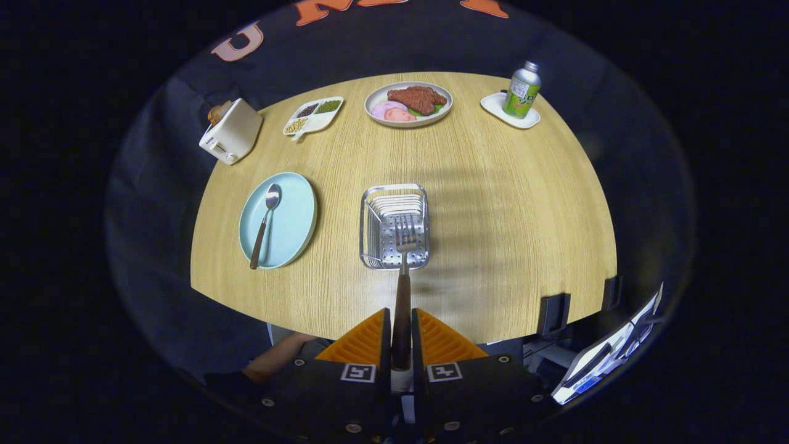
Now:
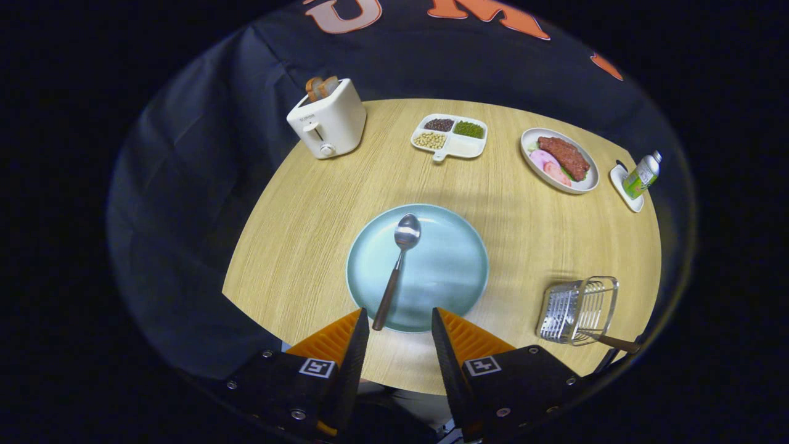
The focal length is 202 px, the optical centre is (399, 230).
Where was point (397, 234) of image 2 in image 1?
[266, 200]
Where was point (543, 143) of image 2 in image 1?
[391, 95]
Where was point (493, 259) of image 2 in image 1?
[332, 199]
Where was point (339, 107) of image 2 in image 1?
[230, 125]
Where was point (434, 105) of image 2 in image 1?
[314, 94]
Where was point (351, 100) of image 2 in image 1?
[243, 115]
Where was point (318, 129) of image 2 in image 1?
[219, 145]
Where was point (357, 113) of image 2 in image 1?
[251, 122]
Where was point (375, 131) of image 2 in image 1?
[265, 131]
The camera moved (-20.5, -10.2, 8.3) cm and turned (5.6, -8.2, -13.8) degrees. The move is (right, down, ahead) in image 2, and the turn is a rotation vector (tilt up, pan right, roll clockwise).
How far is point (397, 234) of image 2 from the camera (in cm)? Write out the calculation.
Match in image 1: (266, 200)
Lens distortion: too large to triangulate
Estimated depth ≈ 32.5 cm
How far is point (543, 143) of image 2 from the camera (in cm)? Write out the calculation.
Match in image 1: (391, 95)
Lens distortion: too large to triangulate
Estimated depth ≈ 33.2 cm
